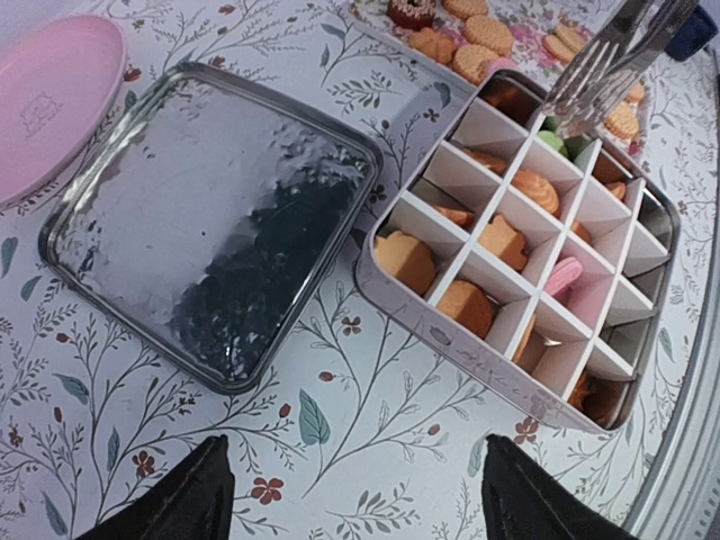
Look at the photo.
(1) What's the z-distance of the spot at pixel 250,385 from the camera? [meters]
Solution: about 0.200 metres
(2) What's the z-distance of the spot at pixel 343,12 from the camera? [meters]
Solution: about 0.295 metres
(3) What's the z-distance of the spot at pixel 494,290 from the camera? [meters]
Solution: about 0.210 metres
